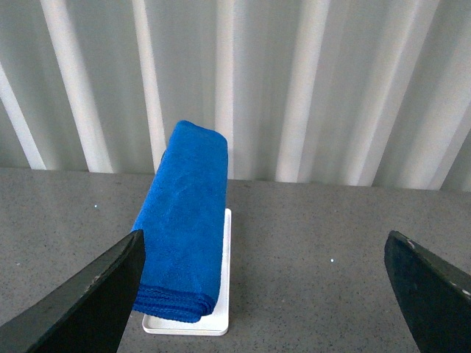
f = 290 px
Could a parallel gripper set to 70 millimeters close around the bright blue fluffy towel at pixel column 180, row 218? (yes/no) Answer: no
